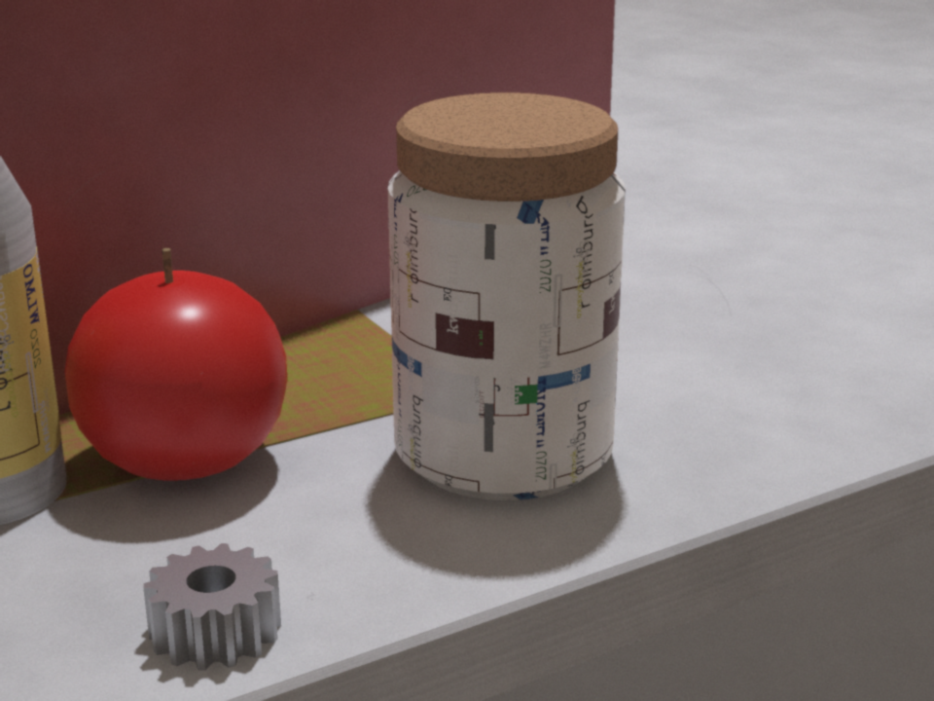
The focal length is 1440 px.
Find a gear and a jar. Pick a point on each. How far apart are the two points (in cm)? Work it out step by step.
Gear: pixel (212, 606), depth ≈ 35.8 cm
Jar: pixel (505, 292), depth ≈ 40.2 cm
Difference in the image plane ≈ 10.8 cm
Depth difference = 40.2 - 35.8 = 4.4 cm
Distance = sqrt(difference in the image plane^2 + depth difference^2) = sqrt(10.8^2 + 4.4^2) = 11.7 cm
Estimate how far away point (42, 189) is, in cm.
45.7
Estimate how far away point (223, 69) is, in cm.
49.2
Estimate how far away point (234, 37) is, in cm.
49.1
